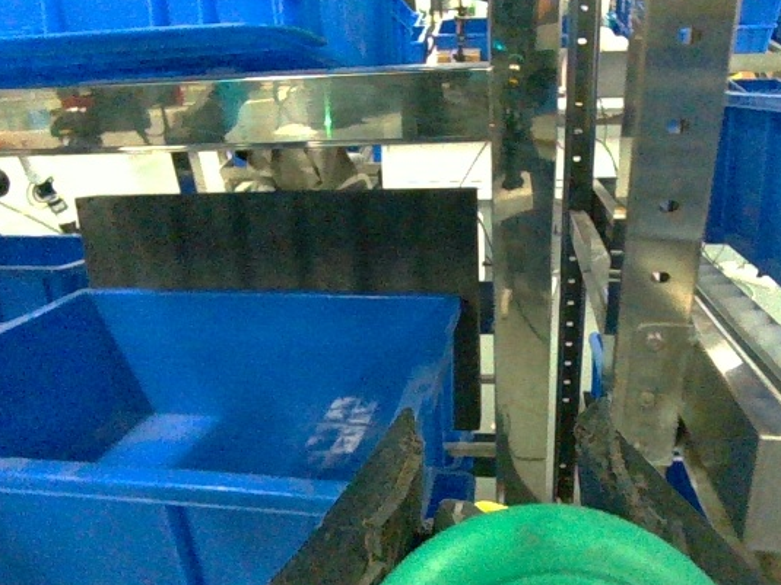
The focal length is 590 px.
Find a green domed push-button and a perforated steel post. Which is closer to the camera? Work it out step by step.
Green domed push-button: pixel (555, 572), depth: about 6.4 cm
Perforated steel post: pixel (672, 194), depth: about 34.8 cm
Comparison: 6.4 < 34.8
Answer: green domed push-button
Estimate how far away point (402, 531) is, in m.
0.07
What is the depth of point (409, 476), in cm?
7.8
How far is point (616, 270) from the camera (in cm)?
41.4
